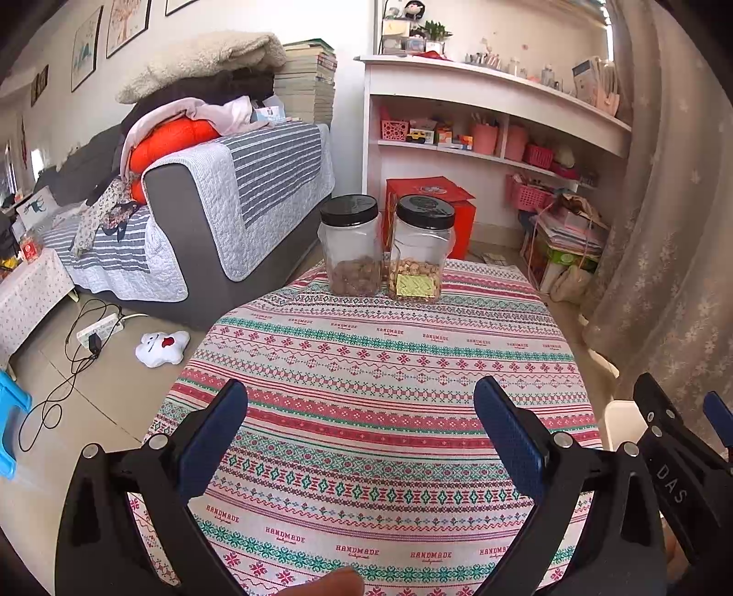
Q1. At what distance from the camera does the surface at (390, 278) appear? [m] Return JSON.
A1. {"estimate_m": 0.485}

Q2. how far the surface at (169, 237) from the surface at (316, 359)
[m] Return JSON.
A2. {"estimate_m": 0.466}

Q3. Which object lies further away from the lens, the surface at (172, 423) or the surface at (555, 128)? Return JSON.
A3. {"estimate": "surface at (555, 128)"}

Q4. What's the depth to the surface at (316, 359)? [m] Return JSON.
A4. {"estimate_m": 0.387}

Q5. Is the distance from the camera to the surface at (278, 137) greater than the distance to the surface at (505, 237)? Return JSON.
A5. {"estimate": false}

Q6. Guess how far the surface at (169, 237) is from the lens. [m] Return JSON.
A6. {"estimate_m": 0.531}

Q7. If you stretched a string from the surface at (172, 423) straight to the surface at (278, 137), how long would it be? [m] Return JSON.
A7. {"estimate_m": 0.702}

